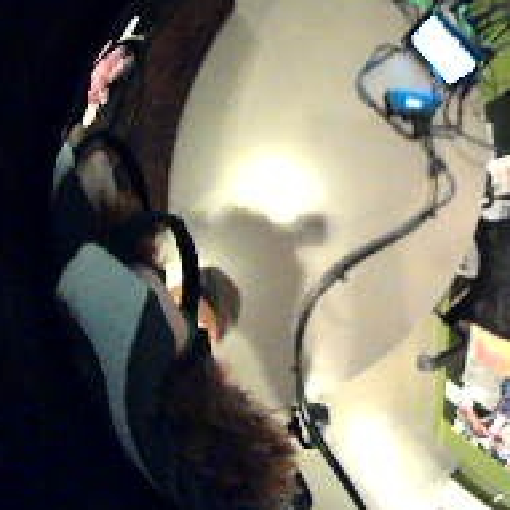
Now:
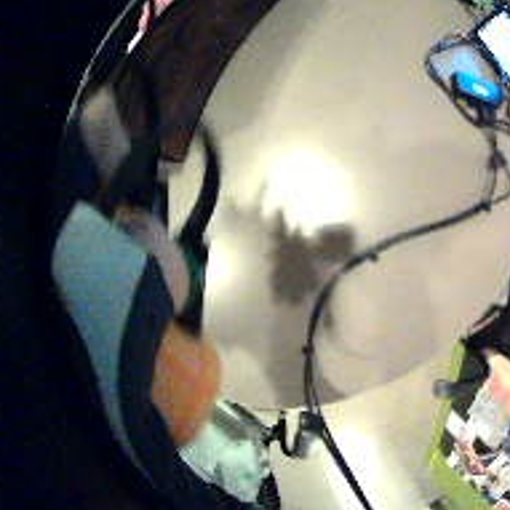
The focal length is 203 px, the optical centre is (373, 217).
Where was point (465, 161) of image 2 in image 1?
[406, 173]
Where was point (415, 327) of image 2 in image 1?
[378, 319]
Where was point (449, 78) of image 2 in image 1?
[382, 99]
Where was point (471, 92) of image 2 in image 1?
[403, 108]
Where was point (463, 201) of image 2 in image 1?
[408, 211]
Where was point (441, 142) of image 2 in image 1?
[378, 164]
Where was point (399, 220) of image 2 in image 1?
[347, 240]
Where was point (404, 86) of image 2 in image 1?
[338, 118]
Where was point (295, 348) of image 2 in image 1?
[286, 351]
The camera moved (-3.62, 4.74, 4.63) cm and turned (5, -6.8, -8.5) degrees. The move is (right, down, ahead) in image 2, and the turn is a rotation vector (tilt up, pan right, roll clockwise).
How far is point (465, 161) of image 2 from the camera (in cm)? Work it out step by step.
Match in image 1: (406, 173)
Lens distortion: too large to triangulate
Depth by eye ≈ 24.8 cm
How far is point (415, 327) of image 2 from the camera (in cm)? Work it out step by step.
Match in image 1: (378, 319)
Lens distortion: too large to triangulate
Depth by eye ≈ 23.2 cm
